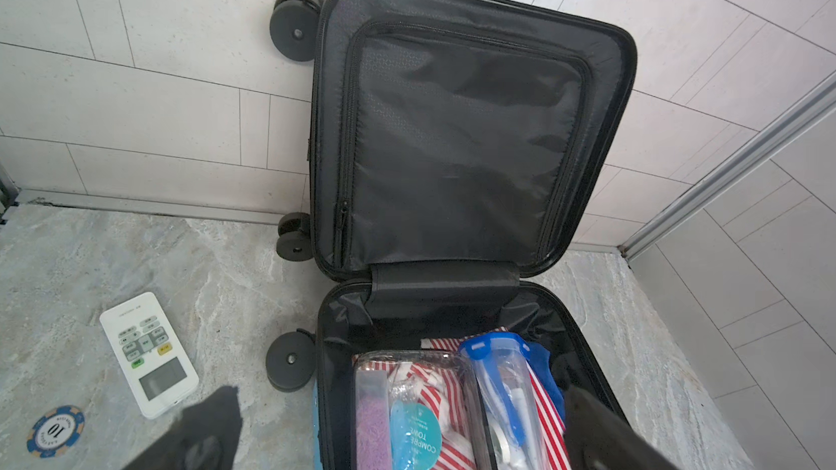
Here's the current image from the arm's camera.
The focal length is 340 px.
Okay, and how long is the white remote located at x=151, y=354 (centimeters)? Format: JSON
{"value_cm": 13}
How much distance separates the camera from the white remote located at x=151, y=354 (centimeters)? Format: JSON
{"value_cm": 37}
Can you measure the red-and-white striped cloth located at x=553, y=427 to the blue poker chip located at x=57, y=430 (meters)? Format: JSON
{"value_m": 0.52}
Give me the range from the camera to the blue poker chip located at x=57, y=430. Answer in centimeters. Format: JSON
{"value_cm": 33}
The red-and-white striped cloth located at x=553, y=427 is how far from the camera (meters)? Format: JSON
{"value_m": 0.40}
